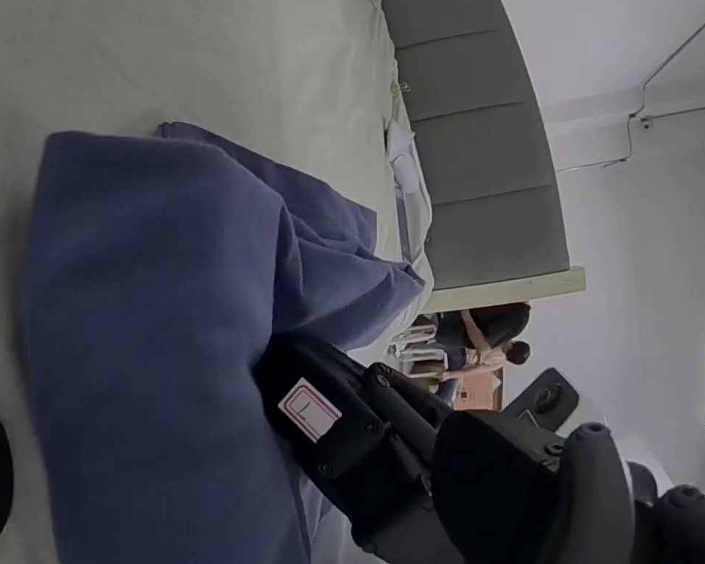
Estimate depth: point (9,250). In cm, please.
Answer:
7.4
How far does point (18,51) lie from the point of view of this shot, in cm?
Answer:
7.0
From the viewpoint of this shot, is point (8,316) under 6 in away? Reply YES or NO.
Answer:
YES
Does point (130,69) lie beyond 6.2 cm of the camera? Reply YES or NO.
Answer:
YES
